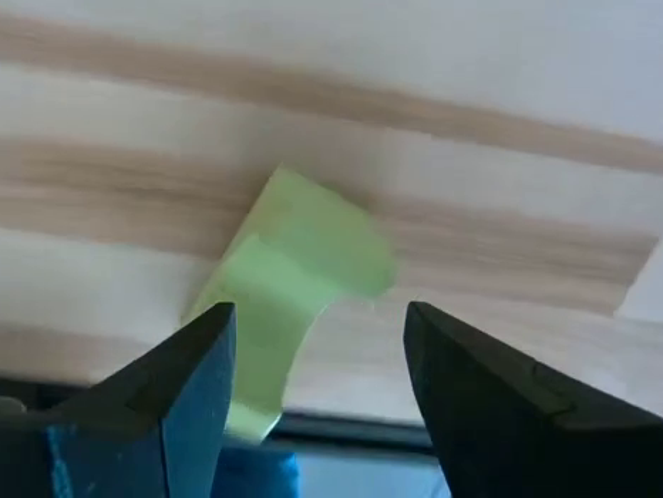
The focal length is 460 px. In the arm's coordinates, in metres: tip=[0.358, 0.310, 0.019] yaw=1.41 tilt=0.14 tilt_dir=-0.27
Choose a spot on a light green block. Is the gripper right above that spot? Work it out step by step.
Light green block: at (293, 290)
Where the gripper would land: (319, 282)
Error right in the picture: about -0.008 m
Error up in the picture: about -0.003 m
Picture right, in the arm's axes = (cos(yaw), sin(yaw)) = (cos(1.41), sin(1.41)) = (0.160, 0.987)
Picture up, in the arm's axes = (-sin(yaw), cos(yaw)) = (-0.987, 0.160)
Move = error right * picture right + error up * picture up = -0.008 * (0.160, 0.987) + (-0.003) * (-0.987, 0.160) = (0.002, -0.008) m
Target = tip + move = (0.358, 0.310) + (0.002, -0.008) = (0.360, 0.302) m
Length of the move = sqrt(0.002^2 + (-0.008)^2) = 0.008 m
Lined up (within 0.02 m)? 0.008 < 0.02, so yes
